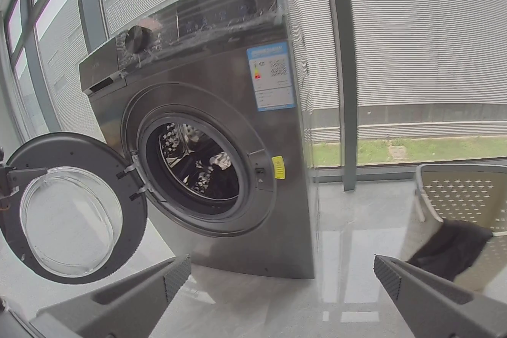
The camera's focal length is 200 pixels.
I need the width of the white label near (270,71).
Options: 39 millimeters | 68 millimeters
68 millimeters
how long the white label near (270,71) in real life
Options: 110 millimeters | 26 millimeters | 13 millimeters | 54 millimeters
110 millimeters
From where this photo was taken, how far away is the white label near (270,71)?
Options: 562 millimeters | 315 millimeters
315 millimeters
Work out which of the laundry basket near (445,185) and the cloth near (437,260) is closer to the camera.
Options: the laundry basket | the cloth
the cloth
